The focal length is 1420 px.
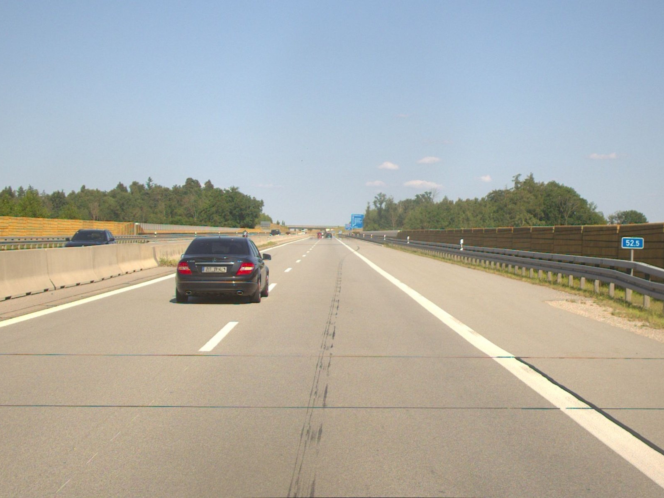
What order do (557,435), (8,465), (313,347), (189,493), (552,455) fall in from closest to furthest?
1. (189,493)
2. (8,465)
3. (552,455)
4. (557,435)
5. (313,347)

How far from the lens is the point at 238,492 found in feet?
27.0

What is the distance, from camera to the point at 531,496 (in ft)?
26.5

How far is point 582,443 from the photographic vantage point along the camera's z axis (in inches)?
401

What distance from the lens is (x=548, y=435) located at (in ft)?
34.6

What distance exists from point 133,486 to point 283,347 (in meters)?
9.91

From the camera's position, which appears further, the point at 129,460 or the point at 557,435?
the point at 557,435

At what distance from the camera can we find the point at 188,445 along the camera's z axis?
993 cm

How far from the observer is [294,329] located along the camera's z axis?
21263mm

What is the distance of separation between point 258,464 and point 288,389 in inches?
170

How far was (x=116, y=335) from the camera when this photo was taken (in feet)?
64.7

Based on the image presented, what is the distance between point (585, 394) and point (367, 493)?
5.64 meters

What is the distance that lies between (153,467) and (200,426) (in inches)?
72.4

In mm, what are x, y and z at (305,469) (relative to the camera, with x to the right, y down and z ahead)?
(-168, 1377, 8921)

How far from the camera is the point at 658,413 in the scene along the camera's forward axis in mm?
11856

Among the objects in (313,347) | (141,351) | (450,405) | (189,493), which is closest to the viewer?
(189,493)

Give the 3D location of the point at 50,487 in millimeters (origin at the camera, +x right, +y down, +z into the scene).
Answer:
(-1660, 1390, 8395)

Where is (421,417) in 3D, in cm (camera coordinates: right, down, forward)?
(72, 135, 1146)

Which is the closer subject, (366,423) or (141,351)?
(366,423)

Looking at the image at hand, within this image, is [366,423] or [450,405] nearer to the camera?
[366,423]

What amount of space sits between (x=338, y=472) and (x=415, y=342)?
10373mm

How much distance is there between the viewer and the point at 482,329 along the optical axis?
70.9ft

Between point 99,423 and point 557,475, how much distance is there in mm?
3891
